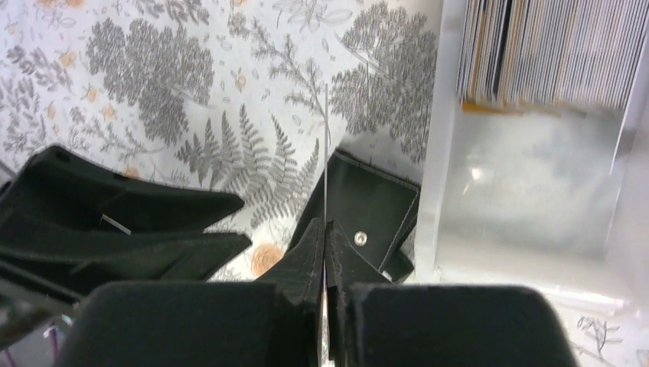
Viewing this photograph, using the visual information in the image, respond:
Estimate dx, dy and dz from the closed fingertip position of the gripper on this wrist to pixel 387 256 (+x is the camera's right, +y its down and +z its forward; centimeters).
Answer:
(4.3, 3.1, 8.6)

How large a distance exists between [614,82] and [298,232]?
0.677ft

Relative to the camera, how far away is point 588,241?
0.204 m

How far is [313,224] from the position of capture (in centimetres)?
13.5

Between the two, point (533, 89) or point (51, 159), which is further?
point (51, 159)

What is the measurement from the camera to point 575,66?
5.06 inches

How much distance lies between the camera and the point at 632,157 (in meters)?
0.190

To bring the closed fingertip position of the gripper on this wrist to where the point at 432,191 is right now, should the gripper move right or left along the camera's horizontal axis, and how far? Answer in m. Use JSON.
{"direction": "right", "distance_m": 0.050}

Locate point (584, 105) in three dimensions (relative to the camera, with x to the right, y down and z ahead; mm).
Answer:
(106, -34, 135)

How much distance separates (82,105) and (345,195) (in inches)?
11.88

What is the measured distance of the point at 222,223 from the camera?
302mm

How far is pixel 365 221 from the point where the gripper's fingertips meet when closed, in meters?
0.090

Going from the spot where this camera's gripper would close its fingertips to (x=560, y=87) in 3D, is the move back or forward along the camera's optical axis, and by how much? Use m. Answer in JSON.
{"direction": "back", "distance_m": 0.018}

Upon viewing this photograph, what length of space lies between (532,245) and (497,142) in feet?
0.237

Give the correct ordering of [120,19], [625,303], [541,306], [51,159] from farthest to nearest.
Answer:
[120,19], [51,159], [625,303], [541,306]

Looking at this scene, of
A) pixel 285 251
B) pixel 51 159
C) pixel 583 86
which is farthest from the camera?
pixel 285 251

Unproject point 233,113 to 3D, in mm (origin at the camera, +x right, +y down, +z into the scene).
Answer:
(-80, -62, 279)

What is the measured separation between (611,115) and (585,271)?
0.309 ft

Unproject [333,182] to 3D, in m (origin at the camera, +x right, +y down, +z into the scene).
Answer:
(0.004, -0.004, 0.238)

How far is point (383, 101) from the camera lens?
234mm

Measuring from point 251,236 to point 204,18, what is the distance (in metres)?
0.188

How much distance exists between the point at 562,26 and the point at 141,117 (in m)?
0.329

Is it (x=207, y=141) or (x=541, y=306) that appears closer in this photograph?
(x=541, y=306)

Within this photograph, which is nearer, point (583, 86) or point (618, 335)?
point (583, 86)

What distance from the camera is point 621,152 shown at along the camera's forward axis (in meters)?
0.192

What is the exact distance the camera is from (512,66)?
136 millimetres

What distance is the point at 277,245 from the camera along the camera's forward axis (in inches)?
11.24
